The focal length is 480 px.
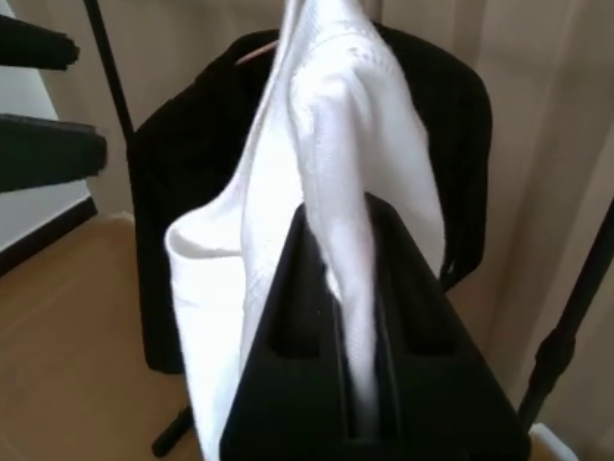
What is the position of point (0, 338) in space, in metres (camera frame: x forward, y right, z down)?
(1.488, -0.969, 0.340)

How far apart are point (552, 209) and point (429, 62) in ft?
1.531

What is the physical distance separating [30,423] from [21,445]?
59mm

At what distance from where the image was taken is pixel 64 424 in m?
1.269

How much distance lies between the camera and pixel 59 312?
154.4 centimetres

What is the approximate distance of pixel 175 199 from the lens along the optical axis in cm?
57.6

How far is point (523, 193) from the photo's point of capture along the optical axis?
0.853m

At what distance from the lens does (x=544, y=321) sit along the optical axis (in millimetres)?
1024

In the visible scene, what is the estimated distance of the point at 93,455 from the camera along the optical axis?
1205mm

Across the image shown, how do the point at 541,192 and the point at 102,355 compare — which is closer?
the point at 541,192

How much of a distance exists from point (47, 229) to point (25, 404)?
28.98 inches

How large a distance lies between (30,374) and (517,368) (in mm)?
1358

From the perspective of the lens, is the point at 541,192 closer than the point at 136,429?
Yes

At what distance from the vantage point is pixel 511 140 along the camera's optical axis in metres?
0.793

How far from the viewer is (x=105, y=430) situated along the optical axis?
1.251 metres

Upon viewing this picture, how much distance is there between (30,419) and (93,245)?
26.21 inches

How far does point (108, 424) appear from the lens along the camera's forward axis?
1.261 meters

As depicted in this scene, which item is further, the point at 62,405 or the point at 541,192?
the point at 62,405

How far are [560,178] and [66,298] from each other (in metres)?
1.503

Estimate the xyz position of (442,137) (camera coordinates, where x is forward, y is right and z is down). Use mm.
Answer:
(552, 158, -108)

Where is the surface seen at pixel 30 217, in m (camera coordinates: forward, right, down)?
(1.790, -1.052, -0.051)
